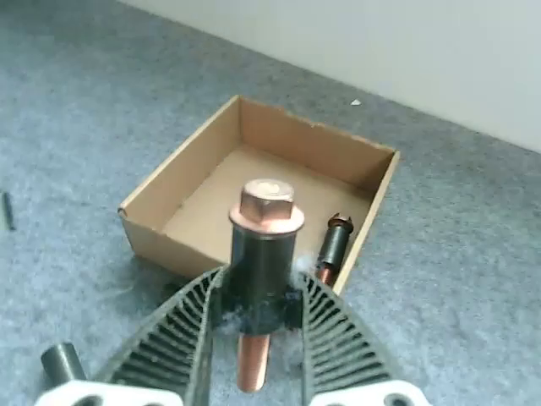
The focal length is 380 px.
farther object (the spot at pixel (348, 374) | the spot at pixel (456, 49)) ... the spot at pixel (456, 49)
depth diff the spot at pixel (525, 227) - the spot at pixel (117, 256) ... 4.6 cm
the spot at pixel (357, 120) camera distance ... 41.1 cm
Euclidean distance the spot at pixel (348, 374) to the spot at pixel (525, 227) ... 31.4 cm
